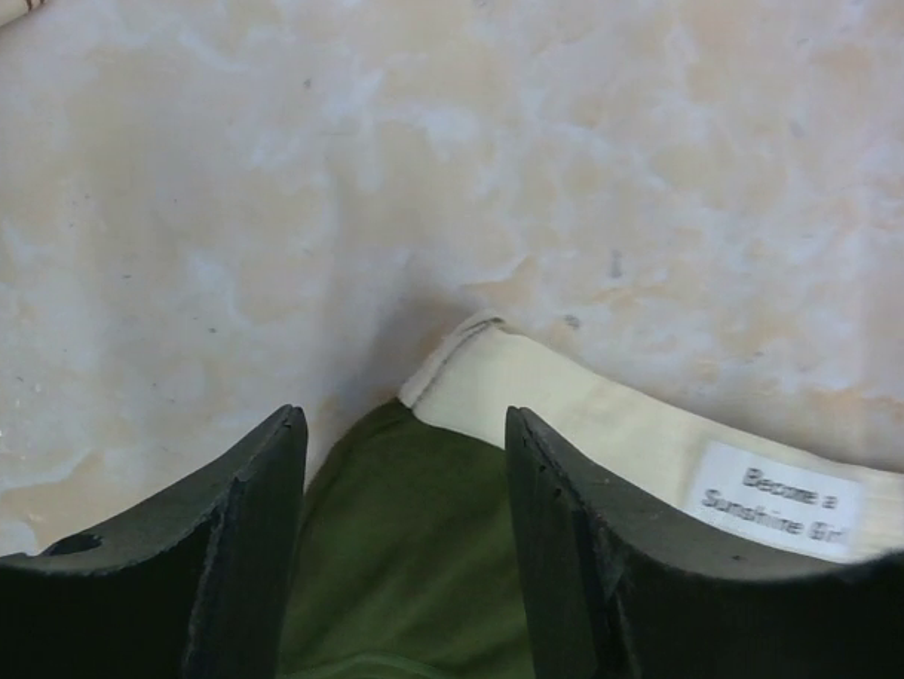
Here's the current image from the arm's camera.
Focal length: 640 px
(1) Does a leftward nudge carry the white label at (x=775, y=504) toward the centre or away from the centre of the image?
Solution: Toward the centre
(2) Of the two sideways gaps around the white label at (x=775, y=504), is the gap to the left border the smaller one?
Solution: No
